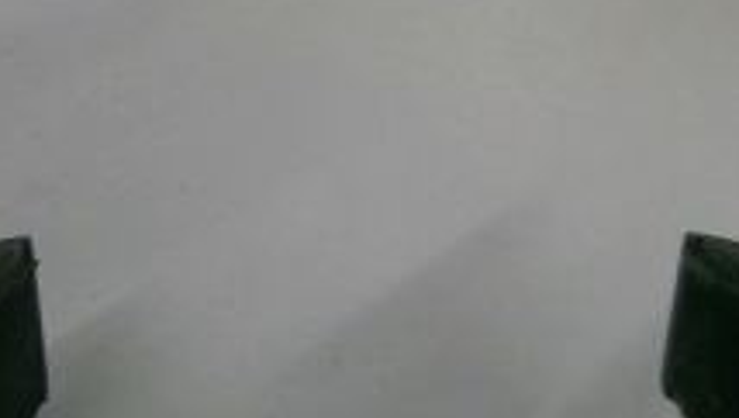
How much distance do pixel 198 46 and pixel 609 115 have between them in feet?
0.260

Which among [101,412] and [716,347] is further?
[101,412]

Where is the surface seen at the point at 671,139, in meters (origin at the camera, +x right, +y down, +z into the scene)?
(0.057, -0.013, 0.151)

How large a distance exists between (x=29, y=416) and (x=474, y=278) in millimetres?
74

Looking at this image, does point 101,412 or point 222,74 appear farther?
point 222,74

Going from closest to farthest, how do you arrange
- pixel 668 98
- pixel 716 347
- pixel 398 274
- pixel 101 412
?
pixel 716 347
pixel 101 412
pixel 398 274
pixel 668 98

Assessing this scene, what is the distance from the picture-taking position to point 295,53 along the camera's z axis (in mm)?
142

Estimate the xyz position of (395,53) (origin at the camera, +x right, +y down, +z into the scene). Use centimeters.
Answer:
(0.4, -3.0, 14.7)

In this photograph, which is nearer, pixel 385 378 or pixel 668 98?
pixel 385 378

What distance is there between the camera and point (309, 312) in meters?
0.120

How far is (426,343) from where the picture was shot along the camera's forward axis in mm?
122

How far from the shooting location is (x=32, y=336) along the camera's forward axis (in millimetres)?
84

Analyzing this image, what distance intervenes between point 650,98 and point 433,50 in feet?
0.143

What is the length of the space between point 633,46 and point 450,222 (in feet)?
0.193

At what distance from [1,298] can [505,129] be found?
96 millimetres

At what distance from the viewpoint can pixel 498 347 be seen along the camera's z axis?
124 mm

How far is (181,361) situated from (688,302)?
70mm

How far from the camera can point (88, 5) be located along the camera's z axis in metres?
0.138

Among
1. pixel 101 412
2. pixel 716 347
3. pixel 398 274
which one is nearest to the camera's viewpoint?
pixel 716 347

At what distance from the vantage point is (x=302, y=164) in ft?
0.433

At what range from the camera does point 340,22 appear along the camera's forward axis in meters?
0.148

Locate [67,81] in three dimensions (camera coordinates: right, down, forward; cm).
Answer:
(-5.4, -2.3, 13.0)

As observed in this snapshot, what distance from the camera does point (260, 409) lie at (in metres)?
0.112
